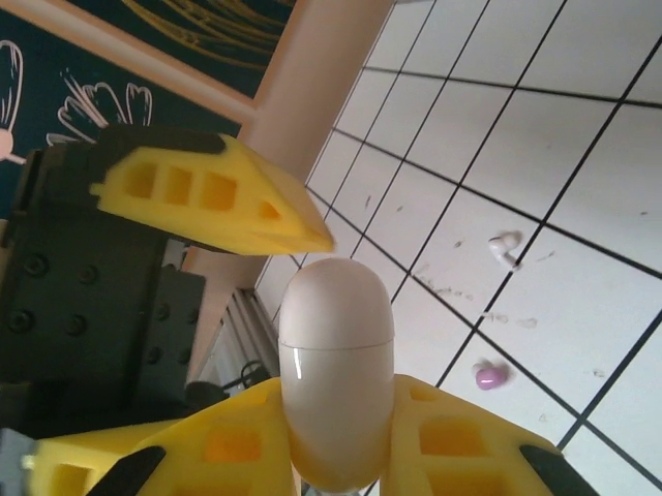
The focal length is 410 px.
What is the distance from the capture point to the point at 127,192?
11.1 centimetres

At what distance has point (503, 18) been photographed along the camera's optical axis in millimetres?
410

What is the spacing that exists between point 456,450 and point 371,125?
0.527 m

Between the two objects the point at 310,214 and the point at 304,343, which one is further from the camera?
the point at 310,214

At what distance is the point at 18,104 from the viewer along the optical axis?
0.538m

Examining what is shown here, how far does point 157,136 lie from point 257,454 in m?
0.089

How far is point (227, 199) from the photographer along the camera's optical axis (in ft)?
0.352

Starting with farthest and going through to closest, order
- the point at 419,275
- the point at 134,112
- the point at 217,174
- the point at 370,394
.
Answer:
the point at 134,112
the point at 419,275
the point at 217,174
the point at 370,394

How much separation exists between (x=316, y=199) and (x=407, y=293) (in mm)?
263

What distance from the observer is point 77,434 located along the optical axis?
10.8cm

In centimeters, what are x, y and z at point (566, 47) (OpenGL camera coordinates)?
(19.9, 17.3, -34.1)

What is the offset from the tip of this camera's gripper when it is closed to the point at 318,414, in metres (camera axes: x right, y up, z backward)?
(-0.004, 0.007, 0.025)

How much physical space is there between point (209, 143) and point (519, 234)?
287 mm

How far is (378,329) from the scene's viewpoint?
0.070 m

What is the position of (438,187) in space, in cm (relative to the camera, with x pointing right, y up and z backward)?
(11.0, 6.7, -41.9)

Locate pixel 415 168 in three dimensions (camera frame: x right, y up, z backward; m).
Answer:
(0.094, 0.093, -0.456)

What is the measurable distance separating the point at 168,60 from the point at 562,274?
22.82 inches

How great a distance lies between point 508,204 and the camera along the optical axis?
34.5 cm

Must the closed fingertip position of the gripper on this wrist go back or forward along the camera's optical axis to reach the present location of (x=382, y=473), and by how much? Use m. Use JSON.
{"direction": "back", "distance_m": 0.021}

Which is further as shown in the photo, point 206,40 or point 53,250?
point 206,40

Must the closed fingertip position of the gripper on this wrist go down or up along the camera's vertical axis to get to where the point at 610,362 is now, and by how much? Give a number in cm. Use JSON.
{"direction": "down", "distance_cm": 3.4}

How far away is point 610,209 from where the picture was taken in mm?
278

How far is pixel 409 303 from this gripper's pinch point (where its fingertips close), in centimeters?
32.3

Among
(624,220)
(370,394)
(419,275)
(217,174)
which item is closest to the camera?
(370,394)

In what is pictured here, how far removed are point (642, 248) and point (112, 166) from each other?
0.296 meters

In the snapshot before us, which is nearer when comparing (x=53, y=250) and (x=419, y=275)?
(x=53, y=250)

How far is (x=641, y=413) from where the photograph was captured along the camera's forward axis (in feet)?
0.764
